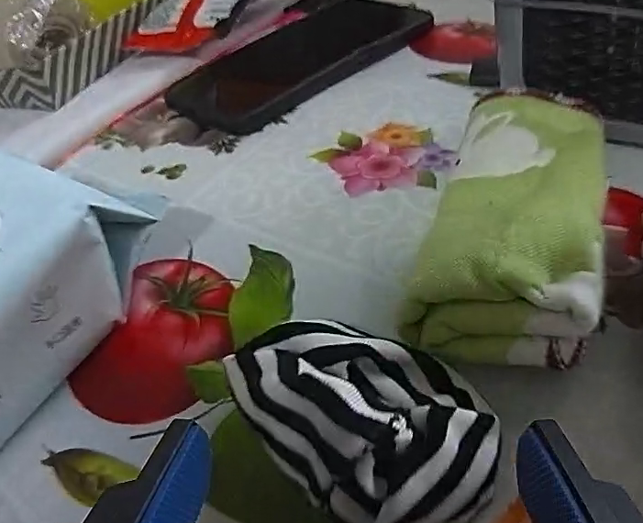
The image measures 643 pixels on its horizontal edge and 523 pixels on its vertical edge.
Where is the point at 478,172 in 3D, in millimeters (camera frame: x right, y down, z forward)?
(50, -29, 175)

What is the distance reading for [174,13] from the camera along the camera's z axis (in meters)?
0.361

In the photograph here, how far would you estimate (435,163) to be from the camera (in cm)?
22.8

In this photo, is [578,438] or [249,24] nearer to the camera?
[578,438]

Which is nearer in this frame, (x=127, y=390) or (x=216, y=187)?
(x=127, y=390)

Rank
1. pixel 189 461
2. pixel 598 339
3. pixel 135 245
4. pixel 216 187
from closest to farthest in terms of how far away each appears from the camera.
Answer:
pixel 189 461, pixel 598 339, pixel 135 245, pixel 216 187

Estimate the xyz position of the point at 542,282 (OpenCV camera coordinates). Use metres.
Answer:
(0.054, 0.005, 0.131)

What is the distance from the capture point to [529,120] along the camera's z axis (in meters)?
0.182

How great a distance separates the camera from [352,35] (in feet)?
1.030

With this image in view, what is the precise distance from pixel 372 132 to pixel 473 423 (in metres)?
0.162

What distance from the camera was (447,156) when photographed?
23.1 centimetres

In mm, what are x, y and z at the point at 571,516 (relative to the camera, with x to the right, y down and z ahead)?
(41, 42, 81)

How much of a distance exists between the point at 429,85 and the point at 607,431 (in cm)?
20.0

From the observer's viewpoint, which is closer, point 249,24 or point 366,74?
point 366,74

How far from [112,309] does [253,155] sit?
10.4cm

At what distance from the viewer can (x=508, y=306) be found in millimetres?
134

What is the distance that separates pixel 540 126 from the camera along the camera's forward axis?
179mm

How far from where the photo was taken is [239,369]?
0.473ft

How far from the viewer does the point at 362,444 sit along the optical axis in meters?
0.110

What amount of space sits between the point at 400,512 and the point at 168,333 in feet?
0.344

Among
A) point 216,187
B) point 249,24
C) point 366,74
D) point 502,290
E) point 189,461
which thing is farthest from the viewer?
point 249,24

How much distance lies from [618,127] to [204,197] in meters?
0.178
